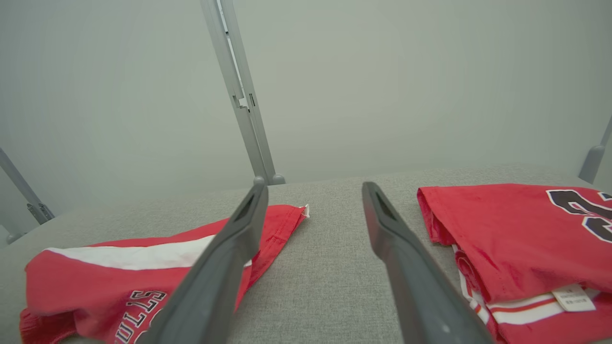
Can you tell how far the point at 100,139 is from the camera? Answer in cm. 78.9
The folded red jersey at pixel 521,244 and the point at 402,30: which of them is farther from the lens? point at 402,30
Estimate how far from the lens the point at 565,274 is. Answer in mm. 174
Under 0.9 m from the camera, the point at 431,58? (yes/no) yes
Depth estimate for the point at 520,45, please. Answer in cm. 54.6
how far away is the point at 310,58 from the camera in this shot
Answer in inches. 24.0
